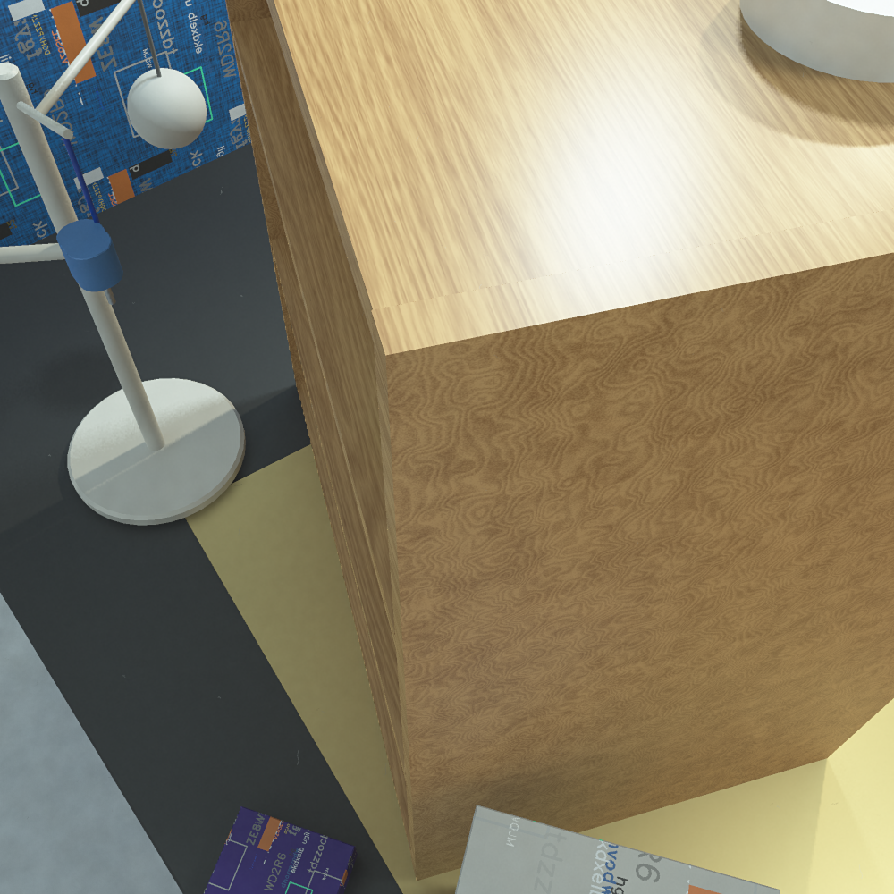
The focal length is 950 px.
Depth reading at the surface at <623, 628>?
Answer:
About 37.4 cm
Distance of the plug located at <90, 257> from the lens?
Answer:
About 53.2 cm
Camera-to-ball located at <166, 108> range?
Answer:
About 68.0 cm
